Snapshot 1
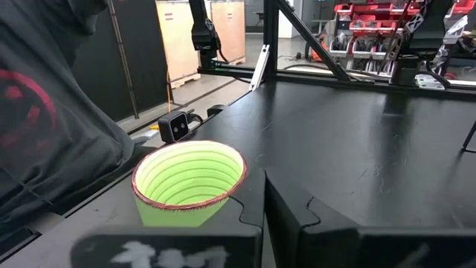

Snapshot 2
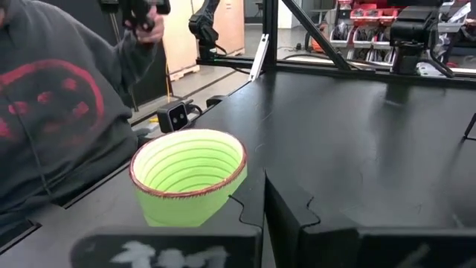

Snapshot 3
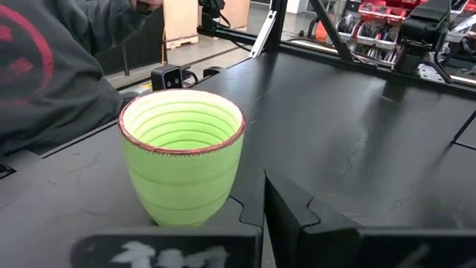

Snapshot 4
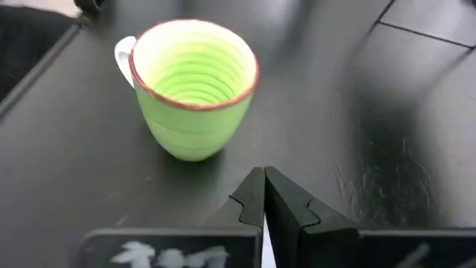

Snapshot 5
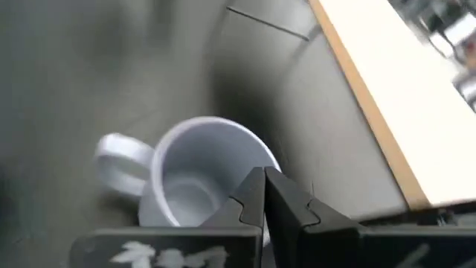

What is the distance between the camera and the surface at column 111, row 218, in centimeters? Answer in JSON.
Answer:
{"answer_cm": 19.0}
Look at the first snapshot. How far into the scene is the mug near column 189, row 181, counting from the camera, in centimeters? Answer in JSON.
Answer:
{"answer_cm": 23.0}
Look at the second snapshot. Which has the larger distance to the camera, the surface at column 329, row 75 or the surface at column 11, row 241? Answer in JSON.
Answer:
{"answer": "surface at column 329, row 75"}
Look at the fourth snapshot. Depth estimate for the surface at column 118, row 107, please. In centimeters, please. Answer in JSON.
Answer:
{"answer_cm": 26.0}
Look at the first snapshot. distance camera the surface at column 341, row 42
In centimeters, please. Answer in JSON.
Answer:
{"answer_cm": 203.8}
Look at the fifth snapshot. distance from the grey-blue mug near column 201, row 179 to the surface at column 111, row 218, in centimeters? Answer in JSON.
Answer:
{"answer_cm": 7.8}
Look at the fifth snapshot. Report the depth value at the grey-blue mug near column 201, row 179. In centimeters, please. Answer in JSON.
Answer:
{"answer_cm": 21.4}
